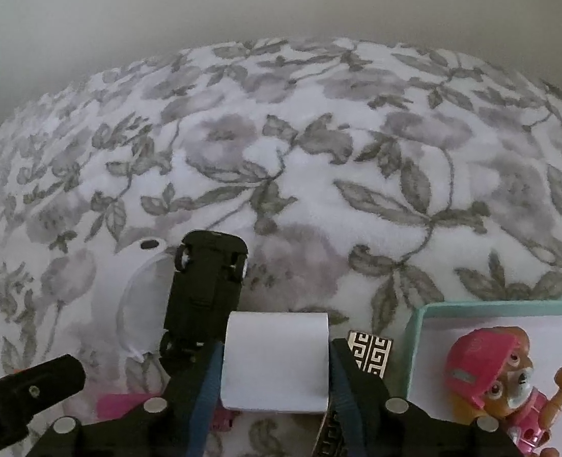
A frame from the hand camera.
Along the viewing direction, how far away is the floral bedspread seen at (317, 190)? Use inches.

about 7.4 in

Determine the additional camera distance of the spot at (377, 251) over the spot at (374, 391). Use inches.

about 3.2 in

Which is further into the scene, the spot at (92, 57) or the spot at (340, 284)?

the spot at (92, 57)

What depth does the camera see the spot at (375, 12) at? Use inches.

about 11.7 in

Which of the spot at (268, 12) and the spot at (473, 68) is the camera farther from?

the spot at (268, 12)

